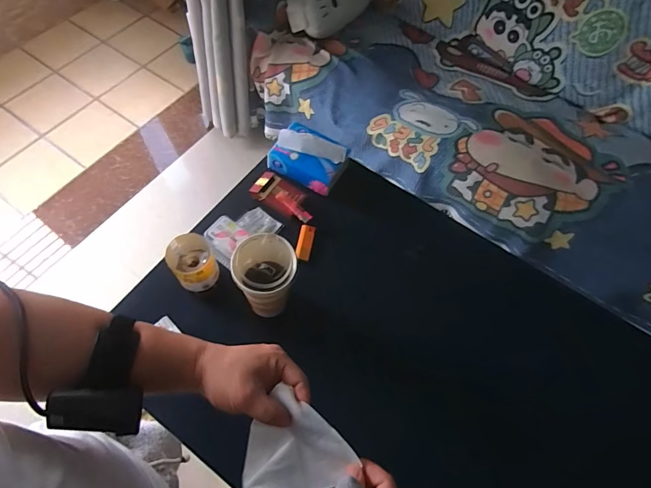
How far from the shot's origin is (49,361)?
32.2 cm

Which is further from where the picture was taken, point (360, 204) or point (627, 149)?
point (627, 149)

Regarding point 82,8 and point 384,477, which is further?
point 82,8

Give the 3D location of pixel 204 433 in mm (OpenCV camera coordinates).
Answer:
(-181, 284, 561)

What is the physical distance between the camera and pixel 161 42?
189.2 centimetres

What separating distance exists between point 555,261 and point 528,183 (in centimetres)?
27.1

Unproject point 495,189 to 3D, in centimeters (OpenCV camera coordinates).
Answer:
(52.3, -16.8, 120.6)

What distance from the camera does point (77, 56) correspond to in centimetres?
180.5

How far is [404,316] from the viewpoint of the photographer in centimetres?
63.3

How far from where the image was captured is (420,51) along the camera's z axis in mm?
1471

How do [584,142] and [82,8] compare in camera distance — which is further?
[82,8]

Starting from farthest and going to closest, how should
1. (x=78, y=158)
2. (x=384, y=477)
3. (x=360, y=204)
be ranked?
(x=78, y=158)
(x=360, y=204)
(x=384, y=477)

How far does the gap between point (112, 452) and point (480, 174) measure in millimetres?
1164

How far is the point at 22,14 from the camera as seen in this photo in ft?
5.710

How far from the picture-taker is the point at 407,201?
2.494 feet

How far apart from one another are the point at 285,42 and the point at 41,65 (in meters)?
1.270

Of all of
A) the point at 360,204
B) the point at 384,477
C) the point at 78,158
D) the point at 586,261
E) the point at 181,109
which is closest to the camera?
the point at 384,477

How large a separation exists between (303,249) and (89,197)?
124.9 centimetres

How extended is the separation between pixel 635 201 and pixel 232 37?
134.9cm

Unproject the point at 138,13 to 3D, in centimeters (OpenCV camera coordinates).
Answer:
(-101.1, -124.3, 200.4)

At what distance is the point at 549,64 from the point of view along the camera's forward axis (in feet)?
4.517

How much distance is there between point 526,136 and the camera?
50.54 inches

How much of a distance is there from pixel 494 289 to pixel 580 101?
3.745 feet
